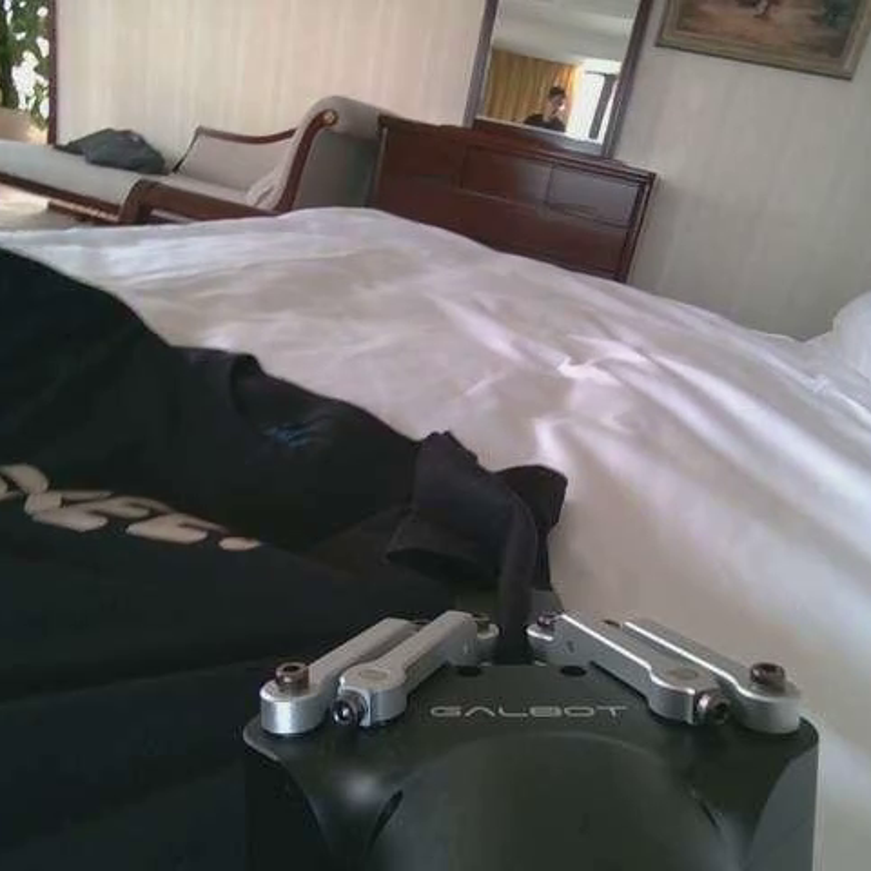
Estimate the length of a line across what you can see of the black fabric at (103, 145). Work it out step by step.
True size: about 45.1 cm
Opposite edges: (71, 139), (162, 156)
Size in pixels = sqrt((162 - 71)^2 + (156 - 139)^2) = 93 px
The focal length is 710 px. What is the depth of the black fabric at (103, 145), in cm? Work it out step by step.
Depth = focal length * true size / size in pixels = 710 * 45.1 / 93 = 344.3 cm
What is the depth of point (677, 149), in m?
3.087
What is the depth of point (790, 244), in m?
3.067
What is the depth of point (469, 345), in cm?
70.9
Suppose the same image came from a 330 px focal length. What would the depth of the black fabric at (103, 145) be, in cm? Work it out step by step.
Depth = focal length * true size / size in pixels = 330 * 45.1 / 93 = 160.0 cm
